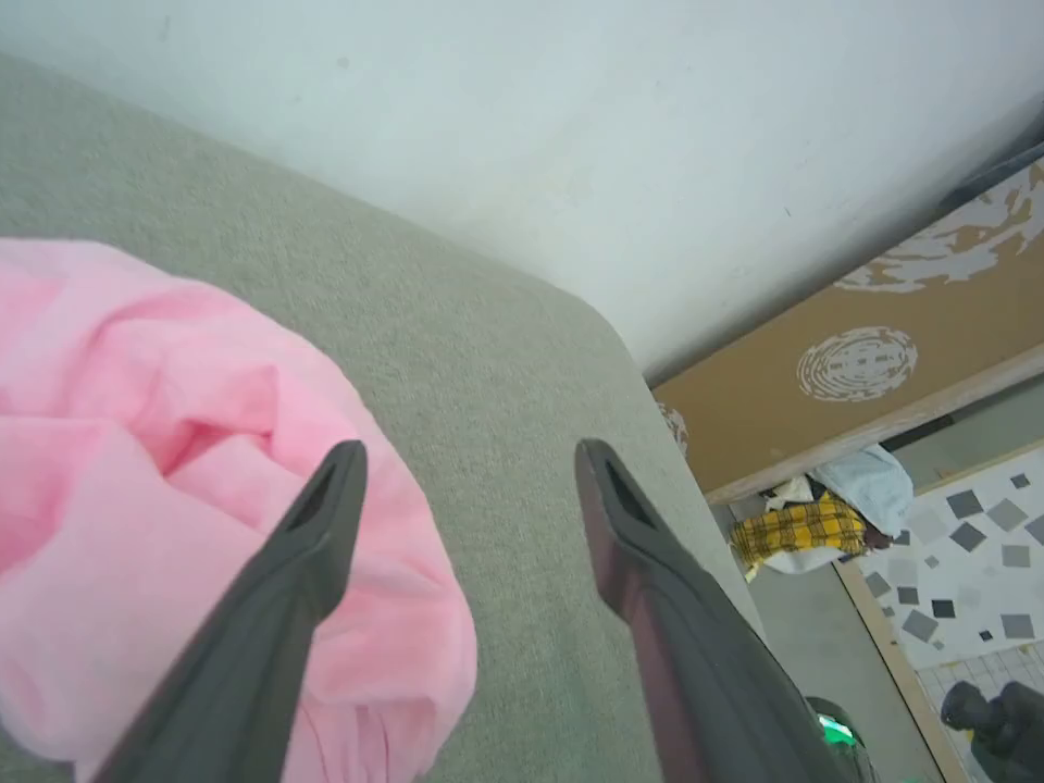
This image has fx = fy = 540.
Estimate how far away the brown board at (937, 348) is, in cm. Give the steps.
Actual size ≈ 28.4 cm
Opposite edges: (881, 254), (971, 403)
Size in pixels = sqrt((971 - 881)^2 + (403 - 254)^2) = 174 px
Depth = focal length * actual size / size in pixels = 540 * 28.4 / 174 = 88.1 cm
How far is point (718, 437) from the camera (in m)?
0.996
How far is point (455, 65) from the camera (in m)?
0.478
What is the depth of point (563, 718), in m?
0.289
